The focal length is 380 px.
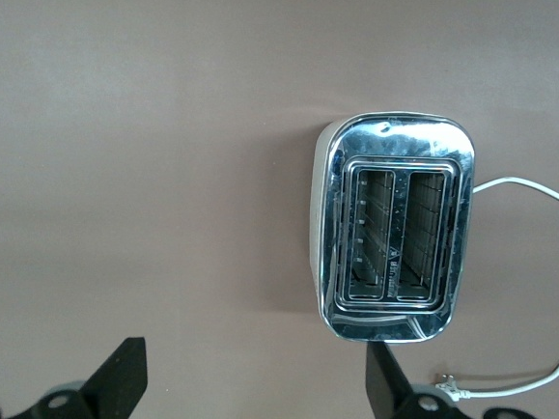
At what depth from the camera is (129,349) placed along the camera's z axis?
0.140 metres

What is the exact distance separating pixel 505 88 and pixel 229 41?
39.6 centimetres

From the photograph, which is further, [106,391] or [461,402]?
[461,402]

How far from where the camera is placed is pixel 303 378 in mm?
619

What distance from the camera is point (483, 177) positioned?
549 millimetres

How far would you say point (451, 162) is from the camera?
0.369 m

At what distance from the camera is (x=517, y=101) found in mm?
528

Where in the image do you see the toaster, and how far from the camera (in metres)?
(393, 225), 0.387 metres

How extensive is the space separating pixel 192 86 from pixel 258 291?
12.64 inches

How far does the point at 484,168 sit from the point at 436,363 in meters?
0.326

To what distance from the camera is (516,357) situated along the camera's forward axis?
0.607 metres

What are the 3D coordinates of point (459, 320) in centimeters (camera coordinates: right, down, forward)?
(29.0, 17.9, 59.4)

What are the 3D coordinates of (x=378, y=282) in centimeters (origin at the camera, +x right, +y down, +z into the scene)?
(11.0, 8.1, 41.2)

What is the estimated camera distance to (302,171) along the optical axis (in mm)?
551

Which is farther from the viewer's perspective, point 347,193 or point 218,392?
point 218,392

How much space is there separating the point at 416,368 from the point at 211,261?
0.382 meters

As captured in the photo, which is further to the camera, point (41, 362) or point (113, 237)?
point (41, 362)

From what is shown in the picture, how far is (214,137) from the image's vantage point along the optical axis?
54.3cm
